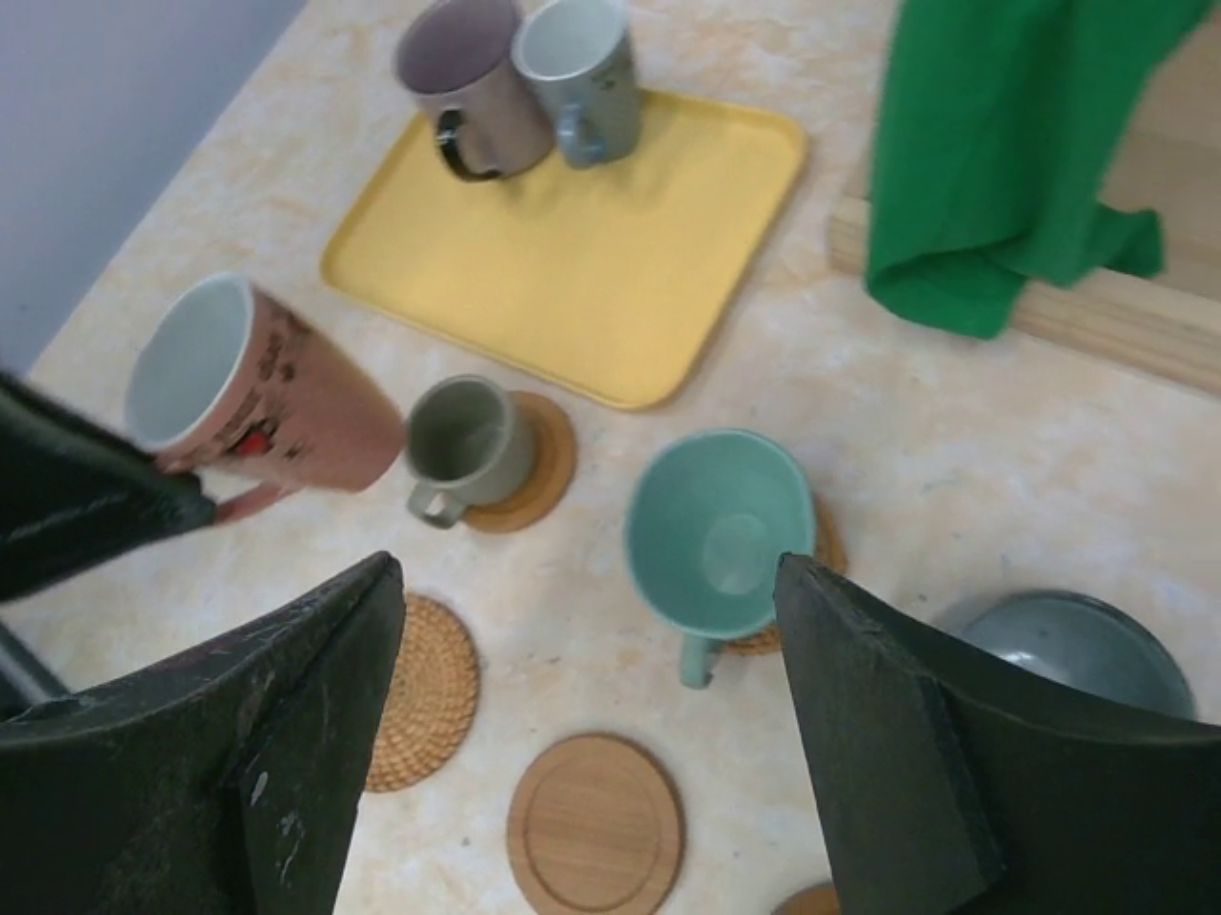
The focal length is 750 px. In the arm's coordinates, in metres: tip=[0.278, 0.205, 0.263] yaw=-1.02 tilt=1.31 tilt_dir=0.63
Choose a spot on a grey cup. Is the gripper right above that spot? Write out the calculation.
Grey cup: at (468, 433)
Where the gripper would land: (743, 704)
Offset right in the image ≈ -0.149 m
Offset up in the image ≈ 0.157 m
Image right, in the arm's axes = (cos(yaw), sin(yaw)) = (cos(-1.02), sin(-1.02)) = (0.523, -0.852)
Image up, in the arm's axes = (-sin(yaw), cos(yaw)) = (0.852, 0.523)
Move = offset right * image right + offset up * image up = -0.149 * (0.523, -0.852) + 0.157 * (0.852, 0.523) = (0.056, 0.209) m
New position = tip + move = (0.278, 0.205) + (0.056, 0.209) = (0.334, 0.414) m
Distance to move = sqrt(0.056^2 + 0.209^2) = 0.216 m
Lined up (within 0.02 m)? 0.216 >= 0.02, so no
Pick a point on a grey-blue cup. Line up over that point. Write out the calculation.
Grey-blue cup: at (575, 46)
Where the gripper would land: (743, 704)
Offset right in the image ≈ -0.065 m
Offset up in the image ≈ 0.386 m
Image right, in the arm's axes = (cos(yaw), sin(yaw)) = (cos(-1.02), sin(-1.02)) = (0.523, -0.852)
Image up, in the arm's axes = (-sin(yaw), cos(yaw)) = (0.852, 0.523)
Move = offset right * image right + offset up * image up = -0.065 * (0.523, -0.852) + 0.386 * (0.852, 0.523) = (0.295, 0.257) m
New position = tip + move = (0.278, 0.205) + (0.295, 0.257) = (0.573, 0.462) m
Distance to move = sqrt(0.295^2 + 0.257^2) = 0.391 m
Lined up already (within 0.02 m)? 0.391 >= 0.02, so no
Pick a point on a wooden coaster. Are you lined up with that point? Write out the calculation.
Wooden coaster: at (596, 814)
Where the gripper would land: (743, 704)
Offset right in the image ≈ -0.075 m
Offset up in the image ≈ -0.050 m
Image right, in the arm's axes = (cos(yaw), sin(yaw)) = (cos(-1.02), sin(-1.02)) = (0.523, -0.852)
Image up, in the arm's axes = (-sin(yaw), cos(yaw)) = (0.852, 0.523)
Move = offset right * image right + offset up * image up = -0.075 * (0.523, -0.852) + (-0.050) * (0.852, 0.523) = (-0.082, 0.038) m
New position = tip + move = (0.278, 0.205) + (-0.082, 0.038) = (0.196, 0.243) m
Distance to move = sqrt((-0.082)^2 + 0.038^2) = 0.090 m
Lined up (within 0.02 m)? 0.090 >= 0.02, so no
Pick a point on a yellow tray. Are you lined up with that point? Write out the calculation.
Yellow tray: at (592, 277)
Where the gripper would land: (743, 704)
Offset right in the image ≈ -0.077 m
Offset up in the image ≈ 0.267 m
Image right, in the arm's axes = (cos(yaw), sin(yaw)) = (cos(-1.02), sin(-1.02)) = (0.523, -0.852)
Image up, in the arm's axes = (-sin(yaw), cos(yaw)) = (0.852, 0.523)
Move = offset right * image right + offset up * image up = -0.077 * (0.523, -0.852) + 0.267 * (0.852, 0.523) = (0.187, 0.205) m
New position = tip + move = (0.278, 0.205) + (0.187, 0.205) = (0.465, 0.410) m
Distance to move = sqrt(0.187^2 + 0.205^2) = 0.277 m
Lined up (within 0.02 m)? 0.277 >= 0.02, so no
